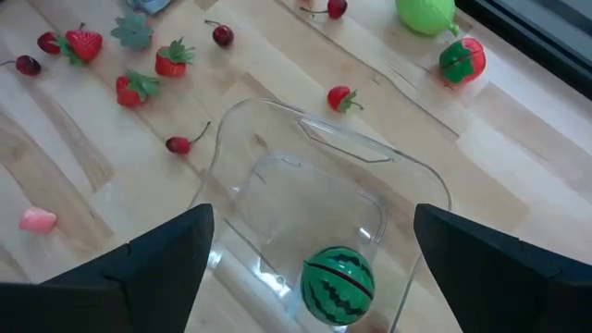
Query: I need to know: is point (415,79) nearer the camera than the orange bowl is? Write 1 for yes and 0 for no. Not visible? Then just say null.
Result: null
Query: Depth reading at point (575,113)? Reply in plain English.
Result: The camera depth at point (575,113) is 31.7 cm.
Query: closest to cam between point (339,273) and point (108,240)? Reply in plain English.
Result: Between point (339,273) and point (108,240), the one more in the foreground is point (339,273).
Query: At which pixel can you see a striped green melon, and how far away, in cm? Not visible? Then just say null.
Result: (338,283), 23.0 cm
